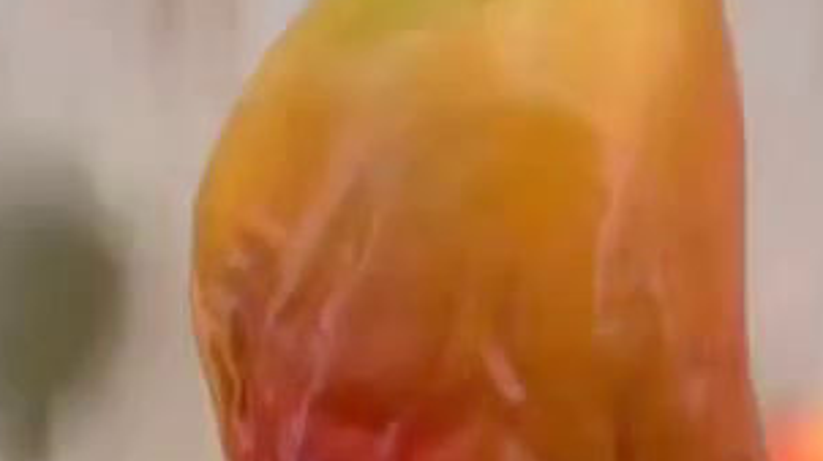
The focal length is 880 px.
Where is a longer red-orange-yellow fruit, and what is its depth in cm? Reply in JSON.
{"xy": [486, 375], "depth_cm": 6.6}
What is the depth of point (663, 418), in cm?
6.8
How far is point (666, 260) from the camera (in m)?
0.07
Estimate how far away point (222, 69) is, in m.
0.27
